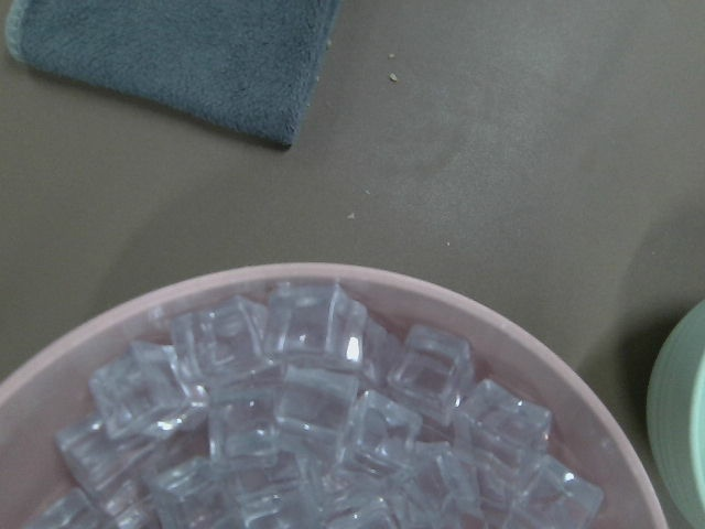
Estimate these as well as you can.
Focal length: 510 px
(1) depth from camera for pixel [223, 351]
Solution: Roughly 0.146 m.
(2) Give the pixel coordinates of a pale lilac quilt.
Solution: I can't tell, because I don't see any pale lilac quilt.
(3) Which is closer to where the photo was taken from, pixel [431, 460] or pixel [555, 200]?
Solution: Pixel [431, 460] is in front.
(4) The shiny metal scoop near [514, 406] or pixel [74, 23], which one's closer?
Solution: This photo doesn't show any shiny metal scoop.
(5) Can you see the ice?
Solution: Yes.
